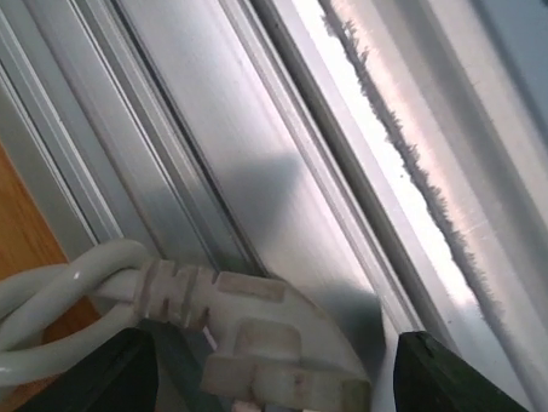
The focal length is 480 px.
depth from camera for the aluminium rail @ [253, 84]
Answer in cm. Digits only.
10.7
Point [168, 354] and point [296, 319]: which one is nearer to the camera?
point [296, 319]
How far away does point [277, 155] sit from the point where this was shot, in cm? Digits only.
10.8
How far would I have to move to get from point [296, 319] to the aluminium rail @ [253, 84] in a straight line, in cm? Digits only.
5.3
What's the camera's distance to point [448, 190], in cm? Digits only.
10.8
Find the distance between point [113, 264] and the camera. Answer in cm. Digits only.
9.2
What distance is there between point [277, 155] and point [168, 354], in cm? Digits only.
5.3
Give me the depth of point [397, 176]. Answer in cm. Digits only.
10.8
